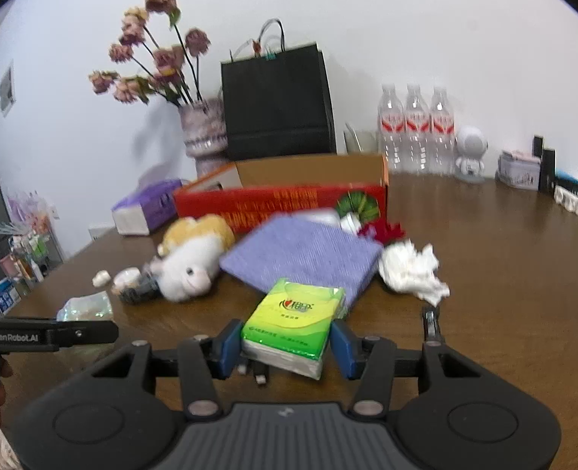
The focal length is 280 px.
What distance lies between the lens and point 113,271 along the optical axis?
0.379 m

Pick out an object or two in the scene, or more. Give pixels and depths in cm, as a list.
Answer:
- white figurine (470, 153): 55.0 cm
- green tissue pack (293, 315): 13.3 cm
- purple cloth (305, 251): 26.4 cm
- open red cardboard box (278, 202): 38.0 cm
- black paper bag (278, 99): 60.1 cm
- black clip (431, 322): 20.2 cm

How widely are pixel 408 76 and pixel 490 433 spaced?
0.742 m

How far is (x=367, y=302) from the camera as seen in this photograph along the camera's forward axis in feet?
0.813

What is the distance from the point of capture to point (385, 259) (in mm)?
256

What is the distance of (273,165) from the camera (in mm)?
602

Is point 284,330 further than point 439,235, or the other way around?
point 439,235

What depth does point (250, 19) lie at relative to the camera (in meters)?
0.608

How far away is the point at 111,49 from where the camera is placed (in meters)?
0.511

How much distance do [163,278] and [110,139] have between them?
980mm

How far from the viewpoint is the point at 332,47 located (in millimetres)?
598

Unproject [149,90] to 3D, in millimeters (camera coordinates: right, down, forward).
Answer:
(-364, -388, 605)

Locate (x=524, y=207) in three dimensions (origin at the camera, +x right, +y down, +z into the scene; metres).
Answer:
(0.462, -0.066, 0.407)

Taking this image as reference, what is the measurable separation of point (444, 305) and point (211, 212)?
341 millimetres

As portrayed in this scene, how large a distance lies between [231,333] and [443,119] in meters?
0.662

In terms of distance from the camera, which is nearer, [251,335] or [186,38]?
[251,335]

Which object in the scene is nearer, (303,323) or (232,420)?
(232,420)

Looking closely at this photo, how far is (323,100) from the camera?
1.843 feet
